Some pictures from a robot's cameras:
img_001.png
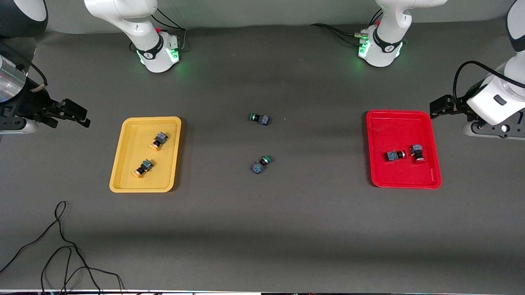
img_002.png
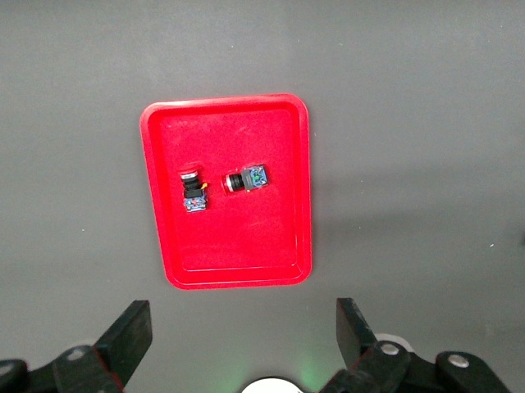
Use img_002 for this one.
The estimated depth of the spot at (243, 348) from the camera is 25.8 inches.
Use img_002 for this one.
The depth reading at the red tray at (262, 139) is 20.9 inches.
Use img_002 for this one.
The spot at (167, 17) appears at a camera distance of 18.8 inches.
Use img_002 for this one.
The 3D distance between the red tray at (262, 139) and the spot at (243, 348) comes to 16.9 inches.
